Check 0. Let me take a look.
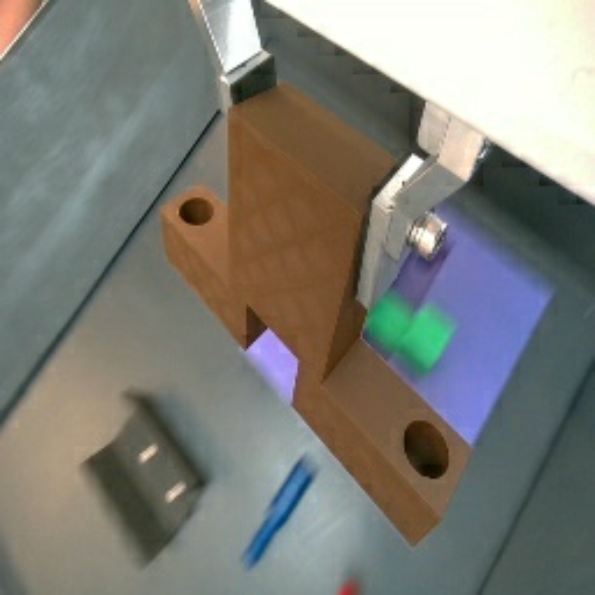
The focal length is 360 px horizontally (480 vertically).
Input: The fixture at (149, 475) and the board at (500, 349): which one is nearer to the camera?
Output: The board is closer to the camera.
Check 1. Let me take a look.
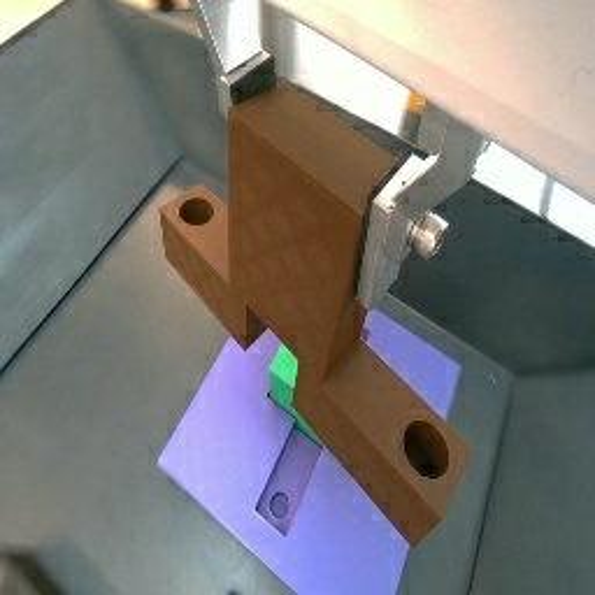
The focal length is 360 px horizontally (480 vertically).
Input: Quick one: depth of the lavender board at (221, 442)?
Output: It's roughly 14.0 in from the lens.
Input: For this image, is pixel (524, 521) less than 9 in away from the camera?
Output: no
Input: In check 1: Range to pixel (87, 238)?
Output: 19.2 in.
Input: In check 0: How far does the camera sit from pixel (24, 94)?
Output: 17.6 in.
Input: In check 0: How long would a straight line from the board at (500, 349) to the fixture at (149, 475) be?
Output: 16.0 in or so.
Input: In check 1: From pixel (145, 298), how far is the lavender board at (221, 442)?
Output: I'd say 8.0 in.
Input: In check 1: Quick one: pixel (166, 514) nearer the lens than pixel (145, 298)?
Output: yes
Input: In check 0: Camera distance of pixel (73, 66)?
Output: 18.2 in, roughly.
